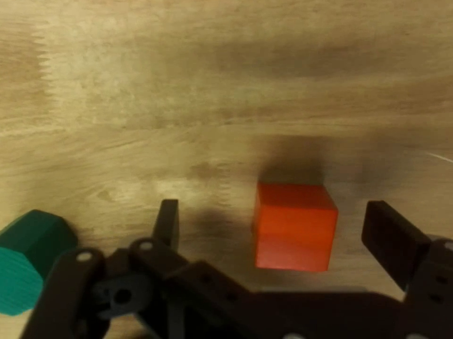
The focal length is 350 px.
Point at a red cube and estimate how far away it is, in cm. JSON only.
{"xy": [294, 236], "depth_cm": 14.7}
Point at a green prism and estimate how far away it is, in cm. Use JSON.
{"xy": [6, 278], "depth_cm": 16.0}
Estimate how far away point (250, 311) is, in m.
0.078
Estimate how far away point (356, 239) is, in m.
0.180
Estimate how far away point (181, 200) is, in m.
0.181
